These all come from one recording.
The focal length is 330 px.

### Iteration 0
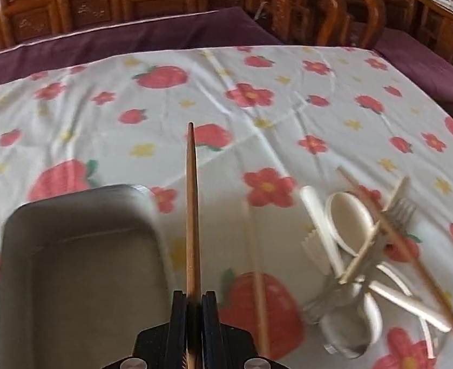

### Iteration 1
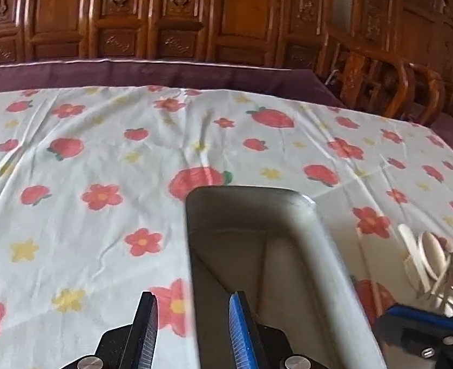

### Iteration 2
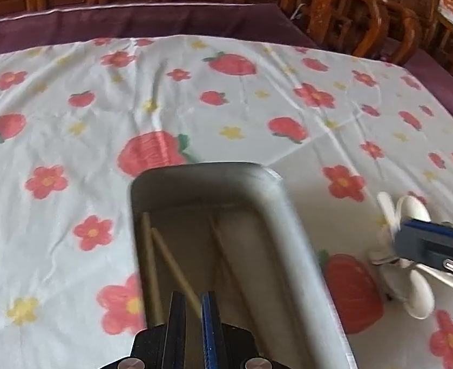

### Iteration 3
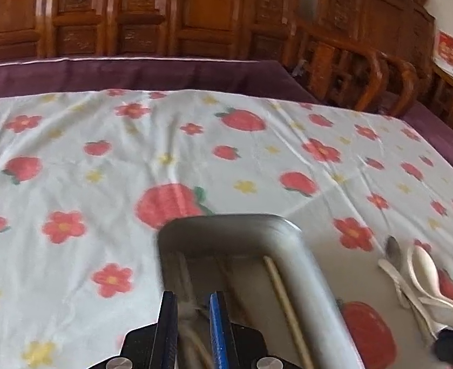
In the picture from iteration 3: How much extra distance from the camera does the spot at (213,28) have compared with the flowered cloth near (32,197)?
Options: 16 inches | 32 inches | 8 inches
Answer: 32 inches
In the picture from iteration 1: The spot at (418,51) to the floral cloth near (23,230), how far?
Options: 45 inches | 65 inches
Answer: 65 inches
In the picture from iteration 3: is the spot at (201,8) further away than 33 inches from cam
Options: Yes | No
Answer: Yes
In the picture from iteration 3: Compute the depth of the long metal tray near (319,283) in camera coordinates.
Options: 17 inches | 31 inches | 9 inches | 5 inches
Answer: 9 inches
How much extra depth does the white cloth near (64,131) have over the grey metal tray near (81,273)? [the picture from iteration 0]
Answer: 5 inches
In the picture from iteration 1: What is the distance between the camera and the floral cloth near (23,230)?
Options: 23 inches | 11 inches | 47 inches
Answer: 11 inches
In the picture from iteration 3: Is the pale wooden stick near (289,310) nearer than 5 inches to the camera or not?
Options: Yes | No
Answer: No
